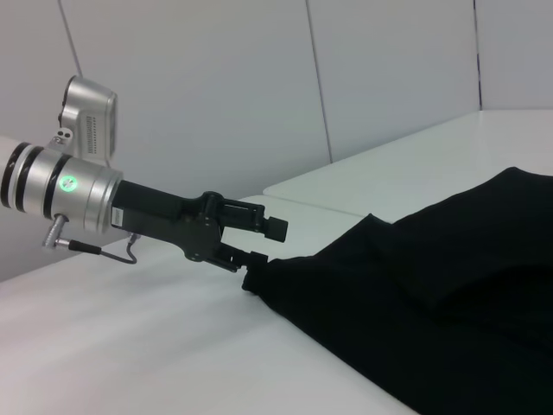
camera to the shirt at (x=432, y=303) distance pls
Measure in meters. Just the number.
0.43
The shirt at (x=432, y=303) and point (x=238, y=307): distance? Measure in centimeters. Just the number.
18
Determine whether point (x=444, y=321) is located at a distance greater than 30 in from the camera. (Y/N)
N.
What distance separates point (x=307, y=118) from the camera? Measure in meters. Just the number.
0.96
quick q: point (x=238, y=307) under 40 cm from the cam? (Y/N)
N.
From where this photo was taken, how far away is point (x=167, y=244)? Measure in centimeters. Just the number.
72
